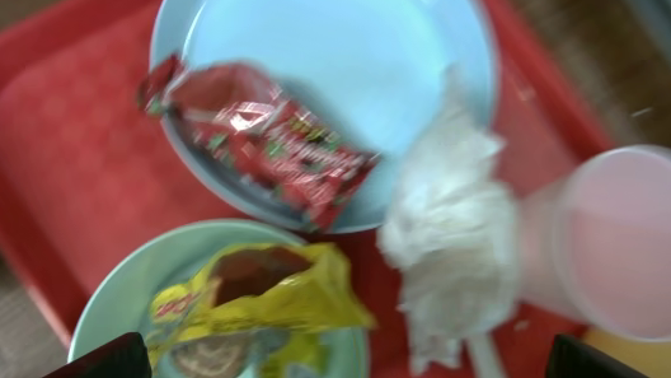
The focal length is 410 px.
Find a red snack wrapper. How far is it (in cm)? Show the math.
Pixel: (253, 126)
Edge pixels: (163, 63), (354, 194)
Size in the image = √((354 − 163)² + (194 − 63)²) = 232 px
Physical size ≈ 10.9 cm
Distance from the camera = focal length × physical size / size in the image = 410 × 10.9 / 232 = 19.3 cm
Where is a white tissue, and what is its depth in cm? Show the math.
Pixel: (447, 232)
Edge pixels: (379, 234), (515, 204)
Size in the image = √((515 − 379)² + (234 − 204)²) = 139 px
Physical size ≈ 6.1 cm
Distance from the camera = focal length × physical size / size in the image = 410 × 6.1 / 139 = 18.0 cm
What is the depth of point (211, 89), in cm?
18.7
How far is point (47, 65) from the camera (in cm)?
22.1
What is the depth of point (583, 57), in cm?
27.2
